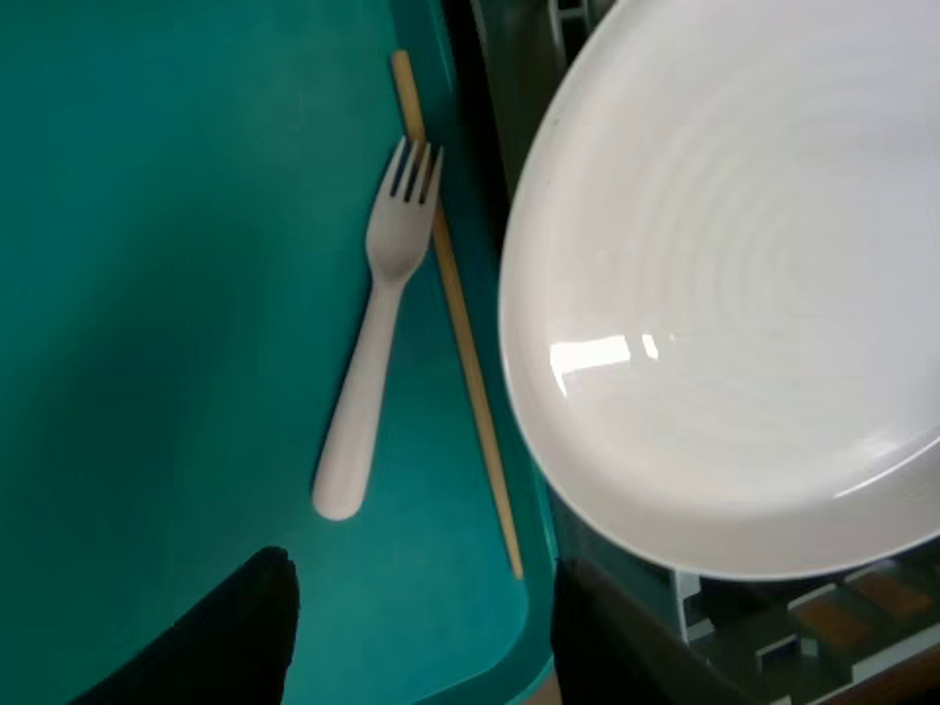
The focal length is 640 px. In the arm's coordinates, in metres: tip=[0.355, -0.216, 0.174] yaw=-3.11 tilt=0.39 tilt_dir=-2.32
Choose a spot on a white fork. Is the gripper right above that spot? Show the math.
White fork: at (400, 218)
Spot straight below the gripper: (305, 359)
Gap right in the image ≈ 0.038 m
Gap up in the image ≈ 0.057 m
Image right, in the arm's axes = (cos(yaw), sin(yaw)) = (cos(-3.11), sin(-3.11)) = (-1.000, -0.032)
Image up, in the arm's axes = (-sin(yaw), cos(yaw)) = (0.032, -1.000)
Move = gap right · image right + gap up · image up = 0.038 · (-1.000, -0.032) + 0.057 · (0.032, -1.000) = (-0.036, -0.058) m
Target = tip + move = (0.355, -0.216) + (-0.036, -0.058) = (0.319, -0.274) m
Length of the move = √((-0.036)² + (-0.058)²) = 0.068 m
Lined up (within 0.02 m)? 0.068 ≥ 0.02, so no
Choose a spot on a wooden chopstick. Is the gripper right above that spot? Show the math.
Wooden chopstick: at (410, 100)
Spot straight below the gripper: (305, 359)
Gap right in the image ≈ 0.041 m
Gap up in the image ≈ 0.103 m
Image right, in the arm's axes = (cos(yaw), sin(yaw)) = (cos(-3.11), sin(-3.11)) = (-1.000, -0.032)
Image up, in the arm's axes = (-sin(yaw), cos(yaw)) = (0.032, -1.000)
Move = gap right · image right + gap up · image up = 0.041 · (-1.000, -0.032) + 0.103 · (0.032, -1.000) = (-0.038, -0.104) m
Target = tip + move = (0.355, -0.216) + (-0.038, -0.104) = (0.317, -0.320) m
Length of the move = √((-0.038)² + (-0.104)²) = 0.111 m
Lined up (within 0.02 m)? 0.111 ≥ 0.02, so no
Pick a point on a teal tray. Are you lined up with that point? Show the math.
Teal tray: at (93, 165)
Spot straight below the gripper: (305, 359)
Gap right in the image ≈ -0.076 m
Gap up in the image ≈ 0.074 m
Image right, in the arm's axes = (cos(yaw), sin(yaw)) = (cos(-3.11), sin(-3.11)) = (-1.000, -0.032)
Image up, in the arm's axes = (-sin(yaw), cos(yaw)) = (0.032, -1.000)
Move = gap right · image right + gap up · image up = -0.076 · (-1.000, -0.032) + 0.074 · (0.032, -1.000) = (0.078, -0.072) m
Target = tip + move = (0.355, -0.216) + (0.078, -0.072) = (0.433, -0.288) m
Length of the move = √(0.078² + (-0.072)²) = 0.106 m
Lined up (within 0.02 m)? 0.106 ≥ 0.02, so no
